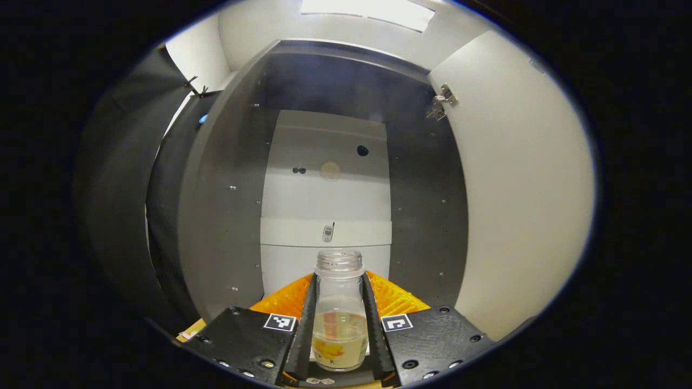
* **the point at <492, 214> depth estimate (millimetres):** 171
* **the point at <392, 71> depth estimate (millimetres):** 258
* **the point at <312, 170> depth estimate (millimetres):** 420
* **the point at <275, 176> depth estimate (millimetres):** 389
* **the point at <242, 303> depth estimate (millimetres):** 180
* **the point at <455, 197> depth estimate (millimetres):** 241
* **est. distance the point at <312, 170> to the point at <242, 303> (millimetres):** 361
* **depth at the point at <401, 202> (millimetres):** 406
